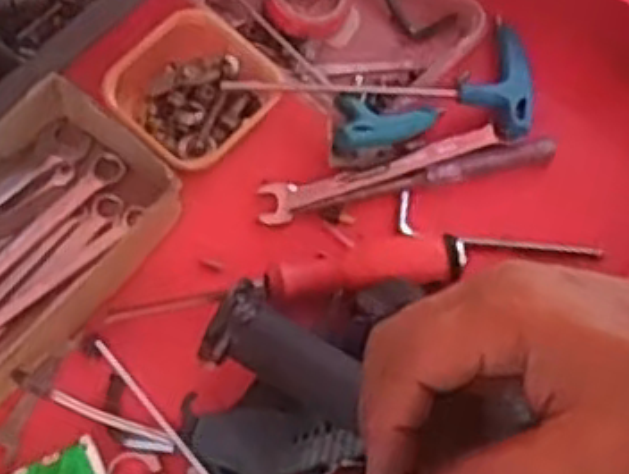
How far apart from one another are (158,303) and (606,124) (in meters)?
0.298

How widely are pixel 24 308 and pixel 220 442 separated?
0.457ft

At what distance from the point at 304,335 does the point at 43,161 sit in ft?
0.664

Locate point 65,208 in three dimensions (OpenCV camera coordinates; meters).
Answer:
(-0.149, -0.017, 0.661)

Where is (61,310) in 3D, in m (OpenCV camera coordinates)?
(-0.147, 0.042, 0.643)

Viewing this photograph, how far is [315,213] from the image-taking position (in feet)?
2.224

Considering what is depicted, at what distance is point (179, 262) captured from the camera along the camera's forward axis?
66.3cm

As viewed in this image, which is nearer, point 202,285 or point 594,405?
point 594,405

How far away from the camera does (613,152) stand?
2.312 ft

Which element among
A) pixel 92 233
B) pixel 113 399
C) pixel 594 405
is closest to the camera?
pixel 594 405

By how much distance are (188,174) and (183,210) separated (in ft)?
0.075

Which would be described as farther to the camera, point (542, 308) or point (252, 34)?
point (252, 34)

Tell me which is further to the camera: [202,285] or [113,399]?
[202,285]

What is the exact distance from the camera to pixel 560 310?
34.1 cm

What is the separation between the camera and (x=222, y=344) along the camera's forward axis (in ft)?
1.936

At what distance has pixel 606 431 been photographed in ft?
1.115

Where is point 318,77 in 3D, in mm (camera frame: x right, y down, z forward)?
(3, -100, 701)

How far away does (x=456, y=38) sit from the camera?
0.721 meters

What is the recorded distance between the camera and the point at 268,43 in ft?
2.333

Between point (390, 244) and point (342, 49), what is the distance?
14.6 centimetres

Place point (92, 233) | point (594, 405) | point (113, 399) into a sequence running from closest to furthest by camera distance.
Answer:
point (594, 405) < point (113, 399) < point (92, 233)

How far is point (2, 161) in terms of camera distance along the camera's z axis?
0.668m

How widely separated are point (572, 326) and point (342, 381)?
26.6 cm
